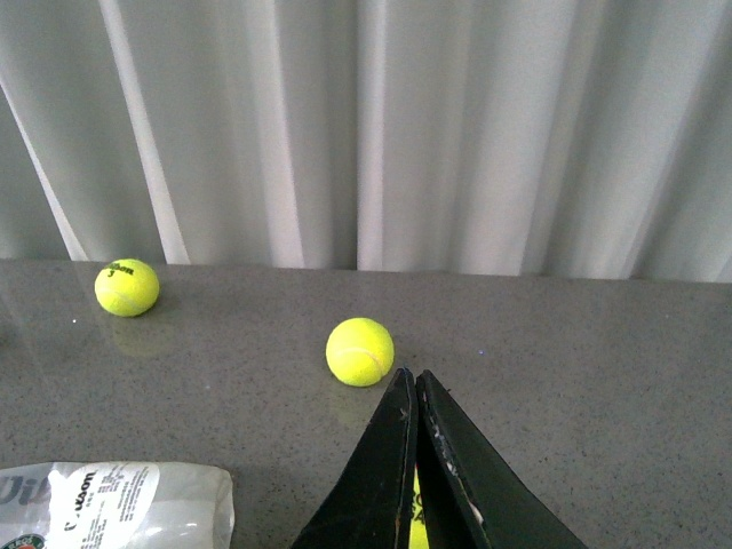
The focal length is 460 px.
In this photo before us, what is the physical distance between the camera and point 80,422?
0.419 metres

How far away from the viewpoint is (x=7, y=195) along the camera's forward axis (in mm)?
622

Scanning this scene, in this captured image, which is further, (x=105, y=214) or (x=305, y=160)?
(x=105, y=214)

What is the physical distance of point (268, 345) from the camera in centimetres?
51.2

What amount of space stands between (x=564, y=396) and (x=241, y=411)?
0.318 meters

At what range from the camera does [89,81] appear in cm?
55.1

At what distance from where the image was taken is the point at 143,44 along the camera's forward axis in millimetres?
490

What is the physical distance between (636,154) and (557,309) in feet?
0.694

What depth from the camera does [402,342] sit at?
0.520 meters

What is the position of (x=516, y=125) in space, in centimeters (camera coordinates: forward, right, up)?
(53.6, 17.7, 18.3)

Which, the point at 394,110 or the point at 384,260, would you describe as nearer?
the point at 394,110

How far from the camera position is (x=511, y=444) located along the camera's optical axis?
40.5cm

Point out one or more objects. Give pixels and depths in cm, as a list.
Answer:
- tennis can [111,503]: 26.2 cm
- tennis ball [358,351]: 42.8 cm

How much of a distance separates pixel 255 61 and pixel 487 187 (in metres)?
0.318

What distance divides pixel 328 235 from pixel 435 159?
0.179 m

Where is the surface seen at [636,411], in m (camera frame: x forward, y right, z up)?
(0.439, 0.262, -0.128)

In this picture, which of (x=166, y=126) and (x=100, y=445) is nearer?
(x=100, y=445)

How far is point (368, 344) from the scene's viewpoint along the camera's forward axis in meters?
0.431
